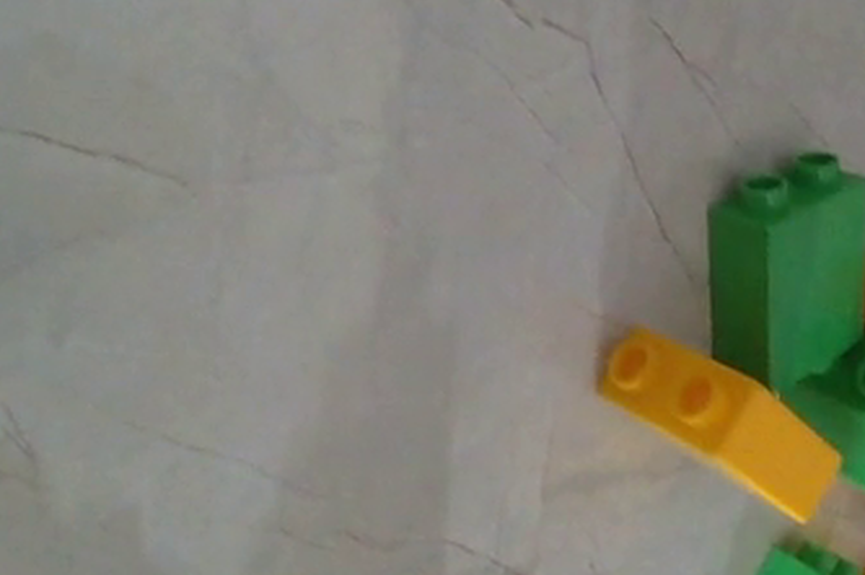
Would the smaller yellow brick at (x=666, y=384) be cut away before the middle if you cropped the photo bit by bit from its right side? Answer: Yes.
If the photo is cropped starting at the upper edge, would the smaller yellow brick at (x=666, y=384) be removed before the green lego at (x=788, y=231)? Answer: No.
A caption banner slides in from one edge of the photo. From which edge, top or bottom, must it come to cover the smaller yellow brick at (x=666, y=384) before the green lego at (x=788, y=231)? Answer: Bottom.
